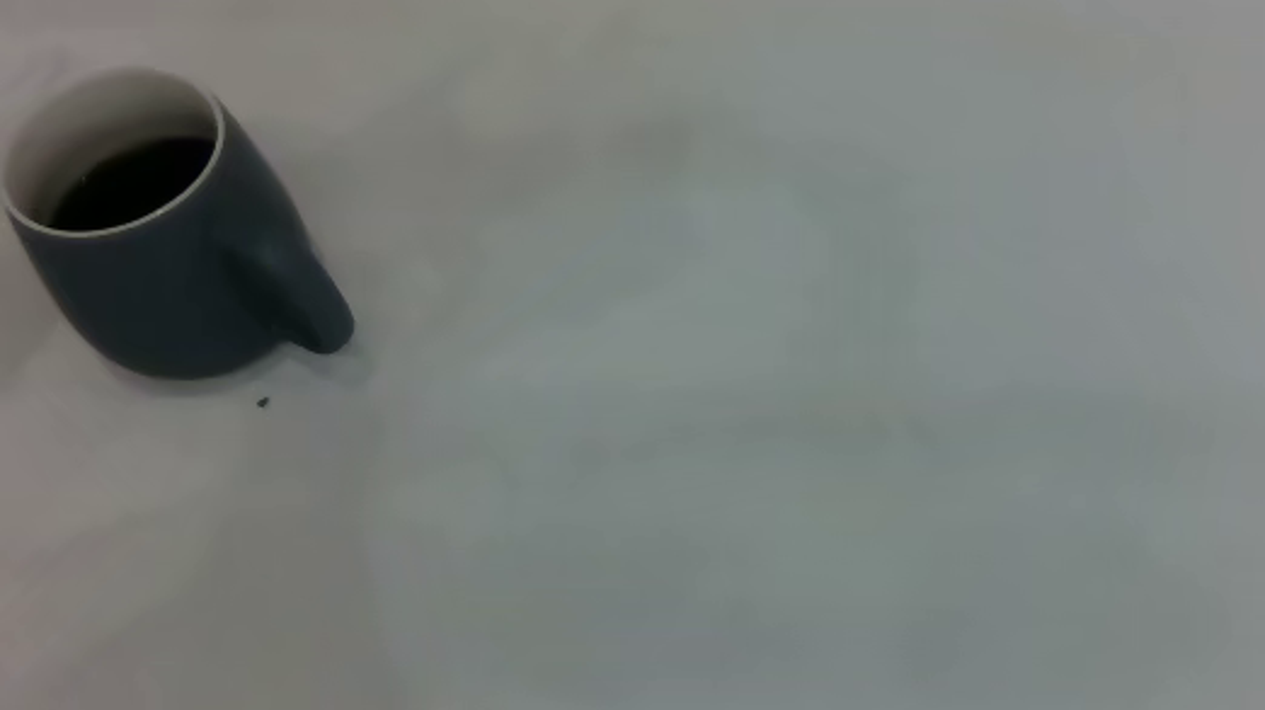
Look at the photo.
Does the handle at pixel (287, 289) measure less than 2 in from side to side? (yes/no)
yes

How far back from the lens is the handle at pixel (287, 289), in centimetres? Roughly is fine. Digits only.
49

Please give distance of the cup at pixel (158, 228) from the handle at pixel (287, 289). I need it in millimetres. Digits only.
45

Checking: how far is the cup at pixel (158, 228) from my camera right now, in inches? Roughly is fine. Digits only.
18

